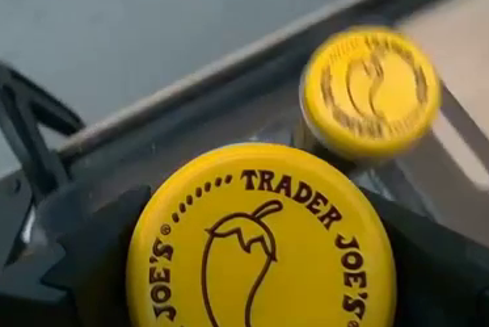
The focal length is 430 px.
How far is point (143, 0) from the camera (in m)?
1.249
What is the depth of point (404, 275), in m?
0.076
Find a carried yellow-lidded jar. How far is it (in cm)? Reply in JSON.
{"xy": [261, 290], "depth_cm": 7.3}
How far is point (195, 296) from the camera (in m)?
0.074
